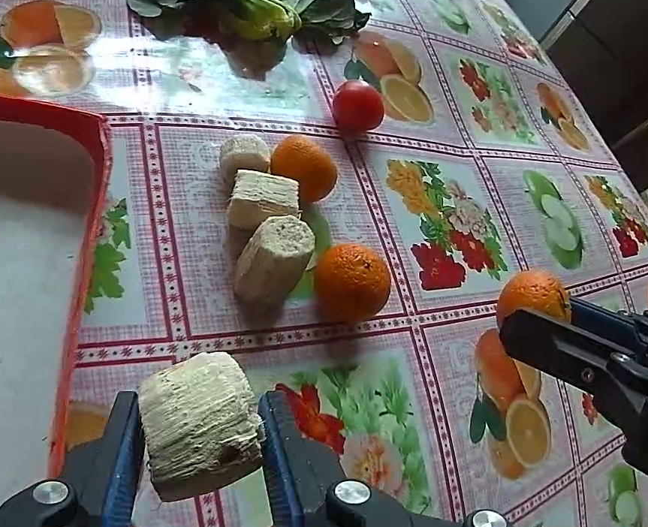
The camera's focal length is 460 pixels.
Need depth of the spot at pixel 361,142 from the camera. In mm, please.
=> 291 millimetres
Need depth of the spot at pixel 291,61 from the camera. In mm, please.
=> 296 millimetres
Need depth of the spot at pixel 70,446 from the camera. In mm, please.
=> 140 millimetres
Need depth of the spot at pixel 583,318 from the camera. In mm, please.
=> 176 millimetres
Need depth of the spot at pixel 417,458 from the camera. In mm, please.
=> 209 millimetres
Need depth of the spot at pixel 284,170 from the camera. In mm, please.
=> 220 millimetres
